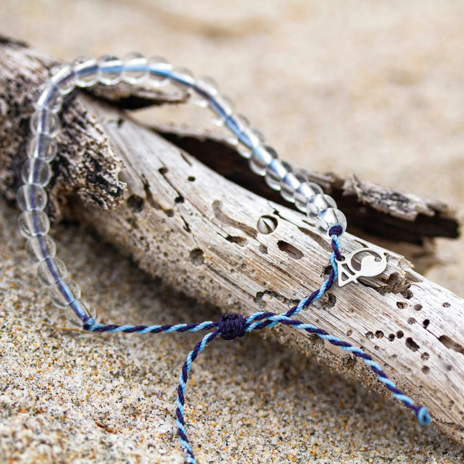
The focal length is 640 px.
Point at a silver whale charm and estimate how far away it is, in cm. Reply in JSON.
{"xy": [365, 266], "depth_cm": 15.7}
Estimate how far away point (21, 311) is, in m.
0.174
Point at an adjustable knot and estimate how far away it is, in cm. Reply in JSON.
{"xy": [231, 326], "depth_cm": 16.0}
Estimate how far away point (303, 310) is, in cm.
16.1
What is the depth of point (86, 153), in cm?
17.7
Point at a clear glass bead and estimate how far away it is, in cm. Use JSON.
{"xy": [330, 221], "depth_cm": 16.4}
